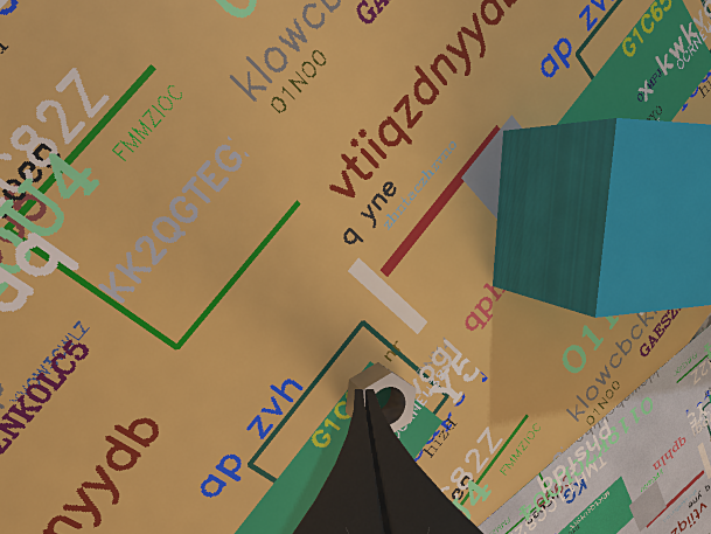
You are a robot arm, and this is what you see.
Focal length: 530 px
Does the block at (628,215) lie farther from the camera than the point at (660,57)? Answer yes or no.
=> no
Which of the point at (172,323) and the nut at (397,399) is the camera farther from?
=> the nut at (397,399)
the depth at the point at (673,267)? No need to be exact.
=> about 0.16 metres
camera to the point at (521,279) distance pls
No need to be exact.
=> about 0.17 metres
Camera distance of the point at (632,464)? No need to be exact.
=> about 0.23 metres
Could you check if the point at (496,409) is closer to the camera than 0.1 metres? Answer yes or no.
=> no
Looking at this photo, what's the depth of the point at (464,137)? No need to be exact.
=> about 0.17 metres
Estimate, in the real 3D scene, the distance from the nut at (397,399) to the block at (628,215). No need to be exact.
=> about 0.09 metres
